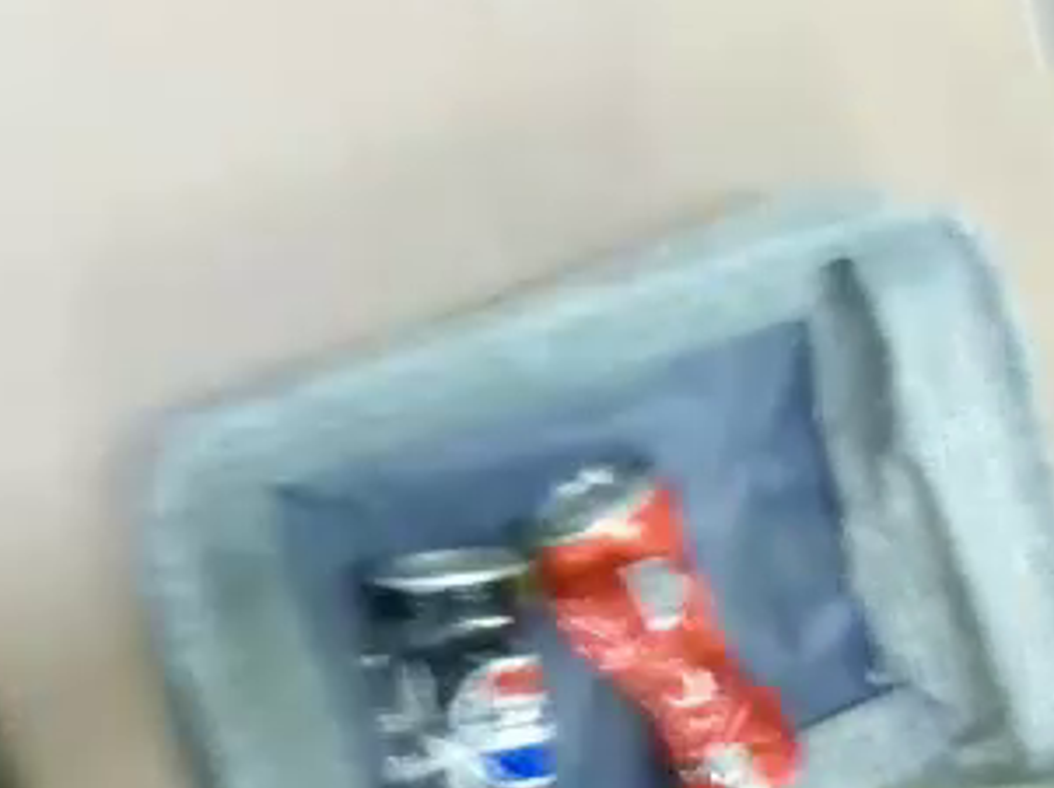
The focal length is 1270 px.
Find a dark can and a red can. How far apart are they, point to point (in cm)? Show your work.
Dark can: pixel (456, 677), depth: about 39.2 cm
Red can: pixel (635, 607), depth: about 40.6 cm
Offset in the image plane: about 6.1 cm
Depth offset = 40.6 - 39.2 = 1.4 cm
Straight-line distance = sqrt(offset in the image plane^2 + depth offset^2) = sqrt(6.1^2 + 1.4^2) = 6.3 cm
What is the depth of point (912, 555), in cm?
45.0
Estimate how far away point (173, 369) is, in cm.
39.1
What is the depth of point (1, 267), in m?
0.37
